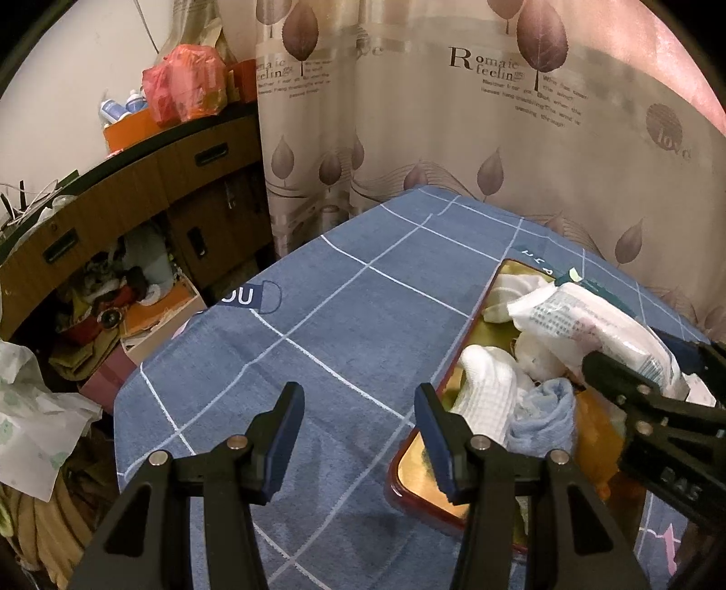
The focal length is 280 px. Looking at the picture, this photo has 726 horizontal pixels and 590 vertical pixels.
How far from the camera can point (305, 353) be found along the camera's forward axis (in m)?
0.224

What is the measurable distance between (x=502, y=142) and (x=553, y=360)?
38.7cm

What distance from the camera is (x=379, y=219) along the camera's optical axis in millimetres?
366

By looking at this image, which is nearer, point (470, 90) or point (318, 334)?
point (318, 334)

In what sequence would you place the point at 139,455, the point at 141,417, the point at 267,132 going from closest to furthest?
the point at 139,455 → the point at 141,417 → the point at 267,132

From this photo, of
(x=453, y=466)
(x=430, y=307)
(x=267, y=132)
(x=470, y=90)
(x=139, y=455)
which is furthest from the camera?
(x=267, y=132)

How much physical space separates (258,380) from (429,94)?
0.494 meters

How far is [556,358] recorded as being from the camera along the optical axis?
5.49 inches

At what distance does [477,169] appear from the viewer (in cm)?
41.4

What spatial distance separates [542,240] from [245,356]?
0.429 m

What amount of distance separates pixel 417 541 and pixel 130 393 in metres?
0.255

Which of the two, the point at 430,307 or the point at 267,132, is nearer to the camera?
the point at 430,307

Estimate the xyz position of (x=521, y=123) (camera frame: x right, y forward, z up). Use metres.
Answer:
(0.254, 0.304, 0.295)

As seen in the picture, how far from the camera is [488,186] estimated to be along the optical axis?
421mm

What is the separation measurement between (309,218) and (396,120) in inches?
13.10

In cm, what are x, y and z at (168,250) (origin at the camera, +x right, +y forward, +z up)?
(-59.4, 71.3, 19.7)

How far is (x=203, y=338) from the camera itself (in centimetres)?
22.7

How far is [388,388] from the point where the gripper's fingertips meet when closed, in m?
0.078

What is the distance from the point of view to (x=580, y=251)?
33.8 cm

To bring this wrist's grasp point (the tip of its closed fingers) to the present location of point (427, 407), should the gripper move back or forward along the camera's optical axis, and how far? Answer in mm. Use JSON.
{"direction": "back", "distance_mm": 33}

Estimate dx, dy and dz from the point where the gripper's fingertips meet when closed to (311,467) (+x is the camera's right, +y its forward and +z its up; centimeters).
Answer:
(-2.9, 2.6, -6.3)

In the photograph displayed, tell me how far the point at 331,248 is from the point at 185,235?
0.522m

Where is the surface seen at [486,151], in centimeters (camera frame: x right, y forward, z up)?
(21.8, 37.9, 27.4)

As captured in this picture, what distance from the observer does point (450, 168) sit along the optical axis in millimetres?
445

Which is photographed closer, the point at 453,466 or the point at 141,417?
the point at 453,466

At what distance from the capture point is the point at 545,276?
0.221m

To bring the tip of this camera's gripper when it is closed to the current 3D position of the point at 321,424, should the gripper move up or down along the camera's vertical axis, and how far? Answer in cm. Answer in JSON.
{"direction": "down", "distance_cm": 4.1}
